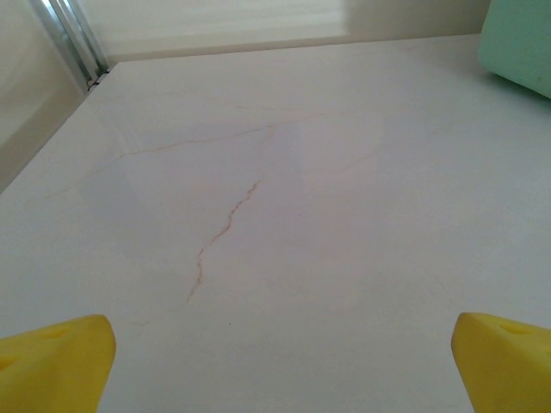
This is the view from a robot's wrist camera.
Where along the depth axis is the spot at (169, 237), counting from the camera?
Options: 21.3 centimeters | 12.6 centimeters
21.3 centimeters

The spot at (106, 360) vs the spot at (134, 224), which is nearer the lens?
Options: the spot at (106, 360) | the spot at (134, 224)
the spot at (106, 360)

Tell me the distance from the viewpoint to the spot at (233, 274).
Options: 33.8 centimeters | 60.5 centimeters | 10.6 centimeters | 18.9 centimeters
18.9 centimeters

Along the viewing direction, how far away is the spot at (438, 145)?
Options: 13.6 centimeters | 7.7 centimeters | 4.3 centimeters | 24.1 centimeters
24.1 centimeters

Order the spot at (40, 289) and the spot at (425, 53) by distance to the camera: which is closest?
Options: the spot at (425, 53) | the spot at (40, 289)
the spot at (40, 289)

